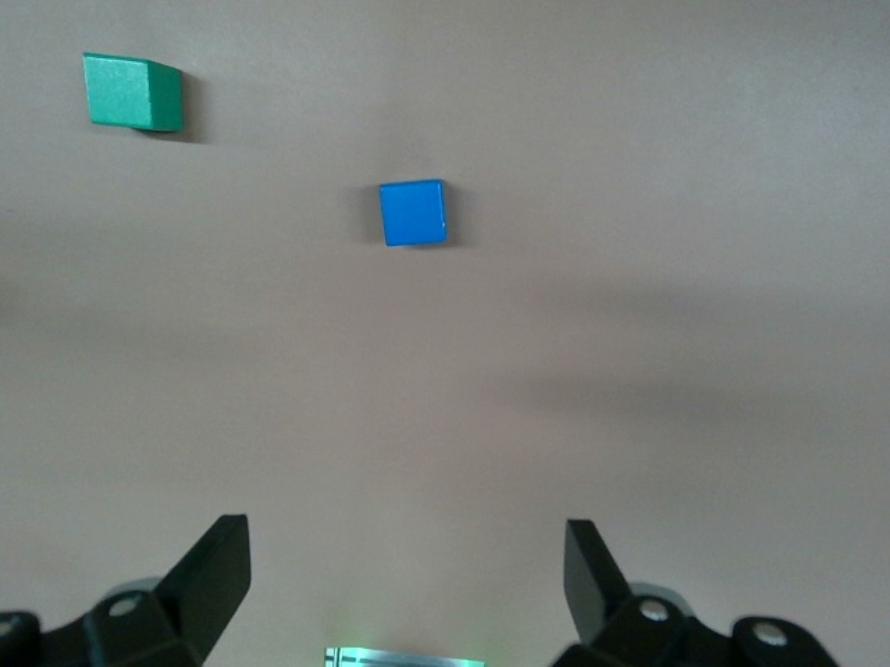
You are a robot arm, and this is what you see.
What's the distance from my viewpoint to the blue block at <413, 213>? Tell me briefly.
43.4 centimeters or so.
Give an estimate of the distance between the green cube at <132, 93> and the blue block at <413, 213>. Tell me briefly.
Approximately 22.9 centimeters.
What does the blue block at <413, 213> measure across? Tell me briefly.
Close to 5.3 centimeters.
